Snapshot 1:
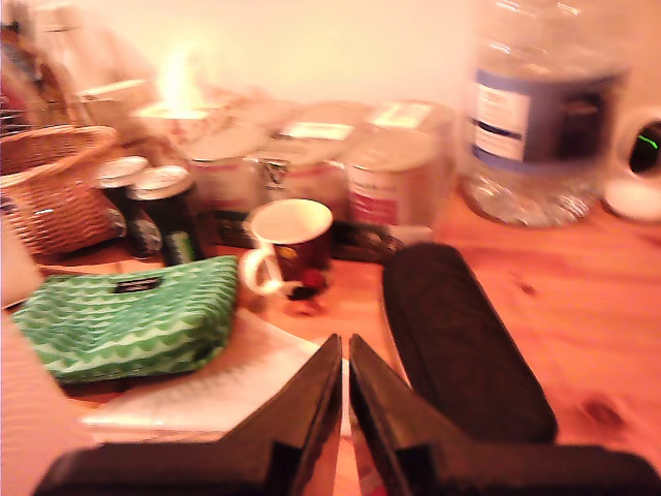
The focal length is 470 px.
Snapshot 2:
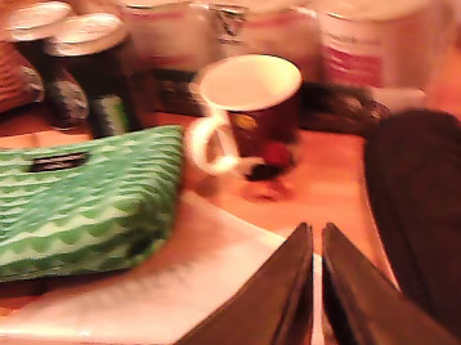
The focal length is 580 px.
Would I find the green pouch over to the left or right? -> left
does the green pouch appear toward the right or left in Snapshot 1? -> left
